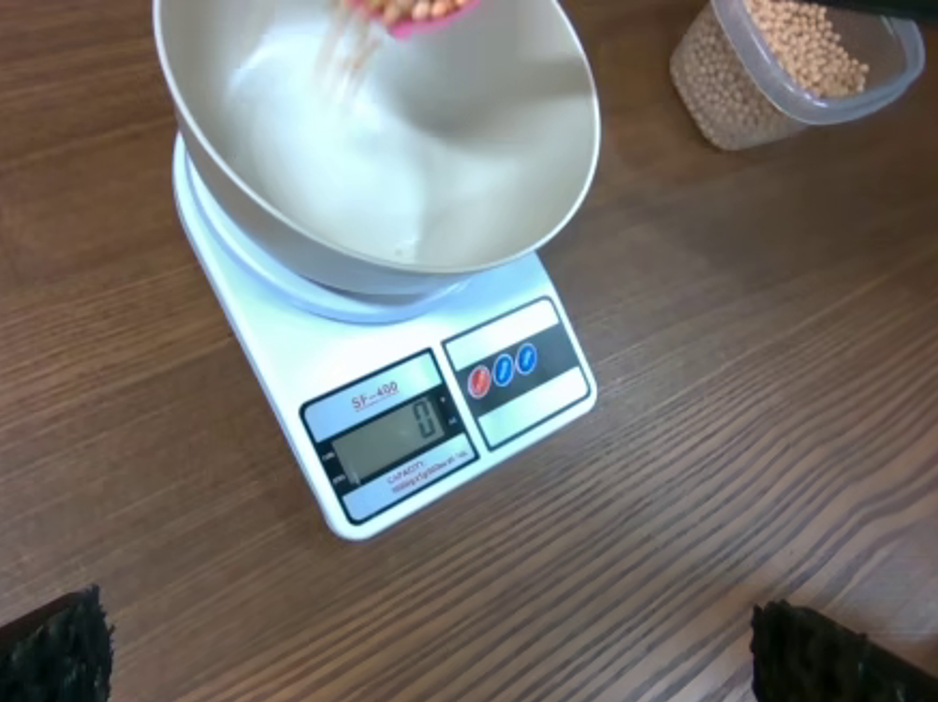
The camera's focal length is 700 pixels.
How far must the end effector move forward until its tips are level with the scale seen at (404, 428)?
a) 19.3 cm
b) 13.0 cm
a)
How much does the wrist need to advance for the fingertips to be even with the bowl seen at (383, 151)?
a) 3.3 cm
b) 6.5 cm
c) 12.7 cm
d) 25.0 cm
d)
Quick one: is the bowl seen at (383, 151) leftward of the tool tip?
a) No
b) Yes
b)
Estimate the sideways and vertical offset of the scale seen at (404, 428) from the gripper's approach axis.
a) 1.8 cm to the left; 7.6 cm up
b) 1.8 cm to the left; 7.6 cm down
b)
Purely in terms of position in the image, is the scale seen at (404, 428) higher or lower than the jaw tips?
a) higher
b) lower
a)
